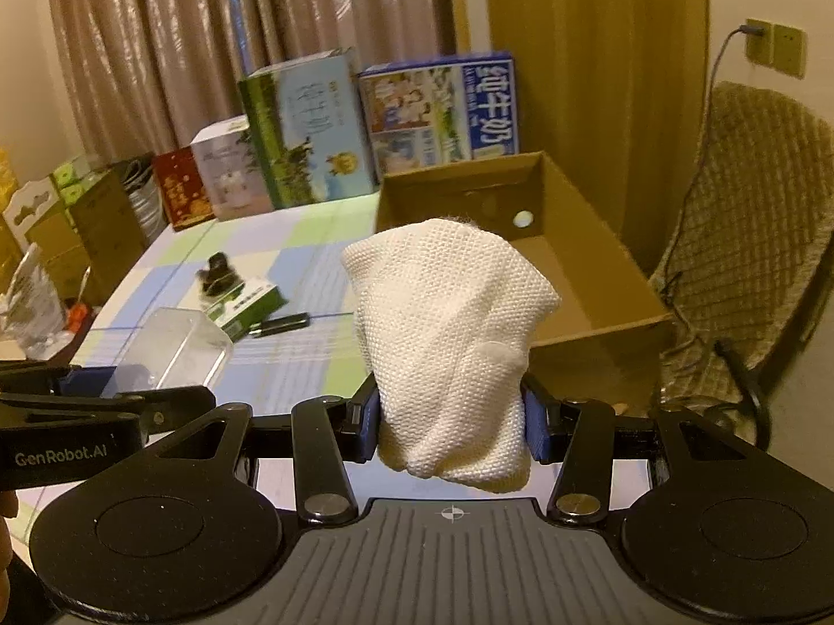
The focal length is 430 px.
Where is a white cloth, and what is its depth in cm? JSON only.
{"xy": [453, 352], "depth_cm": 11.1}
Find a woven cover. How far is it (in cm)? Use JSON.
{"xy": [763, 249], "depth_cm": 61.2}
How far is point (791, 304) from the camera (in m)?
0.54
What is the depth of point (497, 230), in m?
0.59
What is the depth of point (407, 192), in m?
0.54
